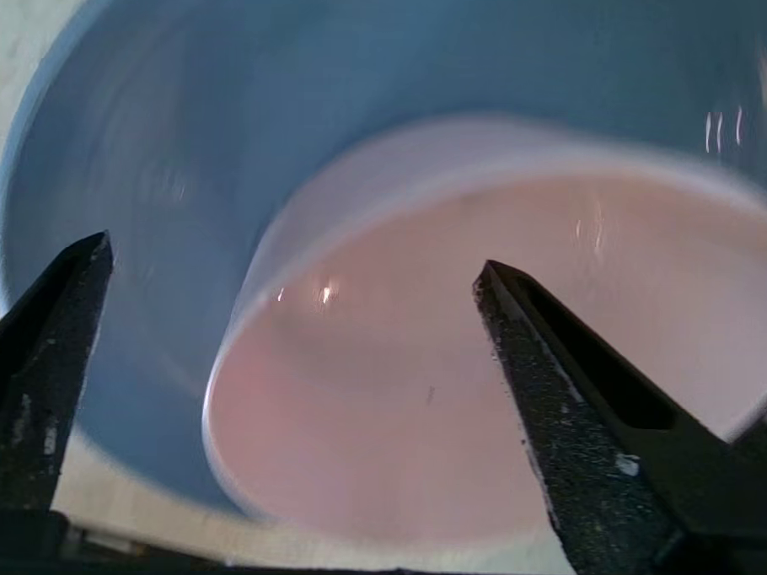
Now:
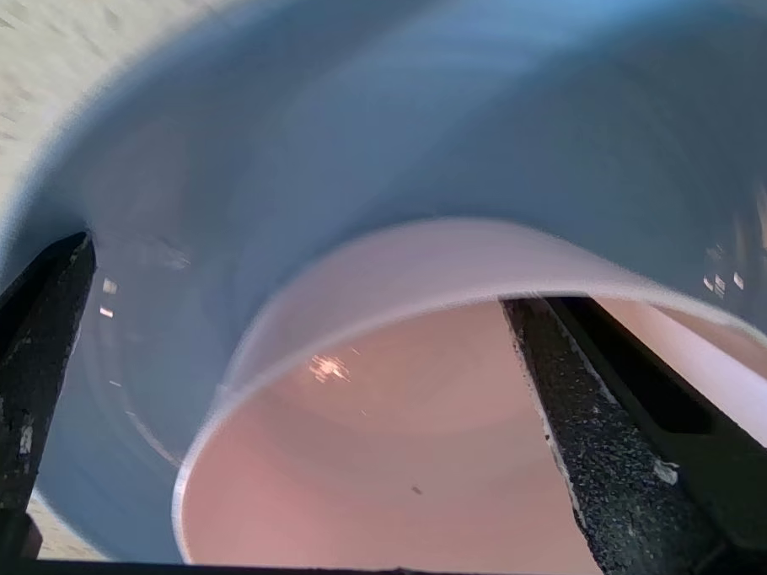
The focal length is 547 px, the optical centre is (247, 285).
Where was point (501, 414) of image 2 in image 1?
[455, 261]
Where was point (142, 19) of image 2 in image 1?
out of view
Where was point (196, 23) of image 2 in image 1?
out of view
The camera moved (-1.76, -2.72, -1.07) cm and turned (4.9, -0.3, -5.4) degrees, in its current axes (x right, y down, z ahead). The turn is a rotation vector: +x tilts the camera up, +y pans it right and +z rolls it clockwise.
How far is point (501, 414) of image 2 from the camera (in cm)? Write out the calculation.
Same point in image 1: (455, 261)
Lens distortion: small
Corrected for the turn = (455, 261) rotated by (-4.9, 0.3, 5.4) degrees = (458, 328)
Shift in y = 328 - 414 = -86 px
Pixels from centre = 328 - 285 = 43 px
Depth = (focal length × move down - pixels from centre × move ahead) / shift = (547 × (-2.72) - 43 × (-1.07)) / (-86) = (-1487.84 - (-46.01)) / (-86) = -1441.83 / (-86) = 16.8 cm
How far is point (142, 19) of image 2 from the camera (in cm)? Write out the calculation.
Same point in image 1: out of view, so can't triangulate
Estimated depth ≈ 10.6 cm
